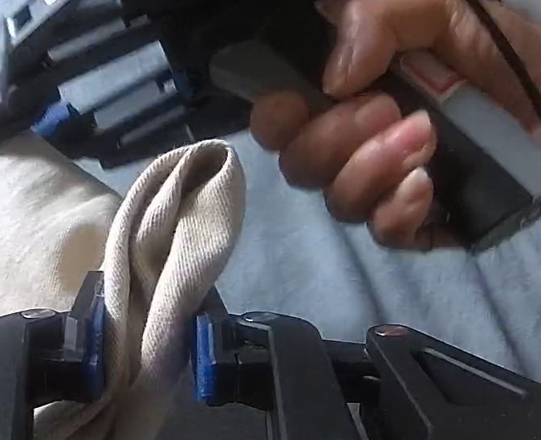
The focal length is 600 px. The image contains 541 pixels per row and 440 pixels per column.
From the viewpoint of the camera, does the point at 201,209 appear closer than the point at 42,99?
Yes

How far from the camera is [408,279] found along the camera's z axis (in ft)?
1.20

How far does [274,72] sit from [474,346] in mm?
218

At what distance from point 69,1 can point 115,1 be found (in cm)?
1.6

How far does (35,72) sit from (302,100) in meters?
0.10

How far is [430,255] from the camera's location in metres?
0.40

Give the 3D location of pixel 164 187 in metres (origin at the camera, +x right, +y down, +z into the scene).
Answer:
(-0.022, -0.007, 0.123)

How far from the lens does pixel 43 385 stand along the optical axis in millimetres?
92

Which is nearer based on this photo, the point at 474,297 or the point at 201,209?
the point at 201,209

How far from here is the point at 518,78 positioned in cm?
18.2

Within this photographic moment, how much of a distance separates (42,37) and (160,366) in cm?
13.5

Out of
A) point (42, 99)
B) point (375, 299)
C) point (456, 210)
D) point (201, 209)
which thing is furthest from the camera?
point (375, 299)

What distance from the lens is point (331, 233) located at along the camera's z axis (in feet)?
1.25

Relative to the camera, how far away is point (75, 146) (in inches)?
9.69

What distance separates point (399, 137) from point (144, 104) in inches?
4.62

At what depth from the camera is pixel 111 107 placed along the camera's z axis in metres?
0.25

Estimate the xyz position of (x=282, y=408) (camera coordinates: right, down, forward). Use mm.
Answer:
(2, 25, 78)

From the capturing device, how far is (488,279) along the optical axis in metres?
0.40

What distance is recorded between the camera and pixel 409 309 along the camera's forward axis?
0.34 metres

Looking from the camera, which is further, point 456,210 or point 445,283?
point 445,283

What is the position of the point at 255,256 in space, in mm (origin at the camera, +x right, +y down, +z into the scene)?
(-8, 20, 336)

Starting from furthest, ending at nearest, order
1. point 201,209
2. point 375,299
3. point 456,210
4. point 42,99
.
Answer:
point 375,299 → point 42,99 → point 456,210 → point 201,209

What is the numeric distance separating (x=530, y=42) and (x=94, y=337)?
168 millimetres
